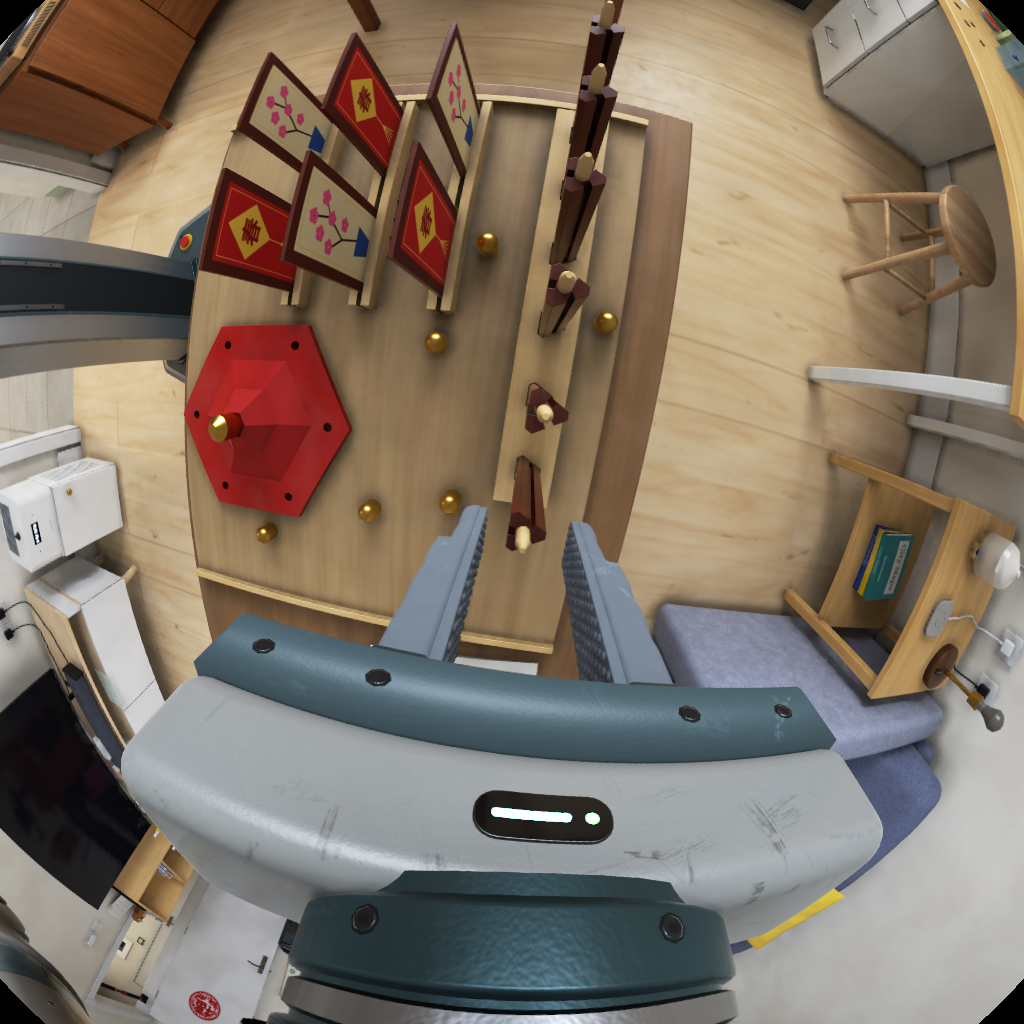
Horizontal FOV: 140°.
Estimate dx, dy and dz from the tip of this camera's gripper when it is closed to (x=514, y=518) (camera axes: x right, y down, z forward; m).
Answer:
(-0.006, -0.009, -0.003)

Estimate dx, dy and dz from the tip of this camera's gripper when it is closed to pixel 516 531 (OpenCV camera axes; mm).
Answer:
(-5, -3, -3)

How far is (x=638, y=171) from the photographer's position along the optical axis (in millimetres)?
273

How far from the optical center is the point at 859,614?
101.0cm

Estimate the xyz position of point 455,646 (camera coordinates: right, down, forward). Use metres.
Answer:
(-0.016, 0.039, 0.117)

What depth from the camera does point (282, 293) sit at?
29.8cm

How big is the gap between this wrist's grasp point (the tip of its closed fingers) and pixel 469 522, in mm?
39

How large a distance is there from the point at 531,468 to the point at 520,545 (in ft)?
0.516

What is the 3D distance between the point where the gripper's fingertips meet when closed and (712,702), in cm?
14.3

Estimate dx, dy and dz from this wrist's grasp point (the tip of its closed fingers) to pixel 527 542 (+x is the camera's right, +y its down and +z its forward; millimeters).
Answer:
(0, 2, -18)

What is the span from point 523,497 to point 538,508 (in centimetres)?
1.1

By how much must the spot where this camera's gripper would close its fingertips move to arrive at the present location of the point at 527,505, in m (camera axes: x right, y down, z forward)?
(0.001, -0.016, 0.015)

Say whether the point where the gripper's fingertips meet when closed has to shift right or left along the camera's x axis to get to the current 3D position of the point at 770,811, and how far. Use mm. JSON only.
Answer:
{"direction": "right", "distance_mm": 34}

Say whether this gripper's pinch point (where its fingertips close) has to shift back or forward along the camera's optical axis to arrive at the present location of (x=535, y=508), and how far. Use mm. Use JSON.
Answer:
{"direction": "forward", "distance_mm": 22}

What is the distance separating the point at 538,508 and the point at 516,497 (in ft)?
0.050

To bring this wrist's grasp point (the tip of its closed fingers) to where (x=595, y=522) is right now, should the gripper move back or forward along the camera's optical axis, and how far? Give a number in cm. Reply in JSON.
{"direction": "forward", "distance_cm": 17.8}

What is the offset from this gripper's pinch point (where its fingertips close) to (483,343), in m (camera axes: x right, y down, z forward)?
(-0.031, -0.154, 0.124)

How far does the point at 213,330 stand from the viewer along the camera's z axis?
1.077 feet

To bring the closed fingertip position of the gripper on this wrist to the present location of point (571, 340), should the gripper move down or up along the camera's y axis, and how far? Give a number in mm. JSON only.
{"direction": "up", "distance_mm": 147}

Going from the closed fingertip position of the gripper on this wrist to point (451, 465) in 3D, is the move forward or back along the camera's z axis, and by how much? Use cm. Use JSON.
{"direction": "forward", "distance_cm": 15.8}
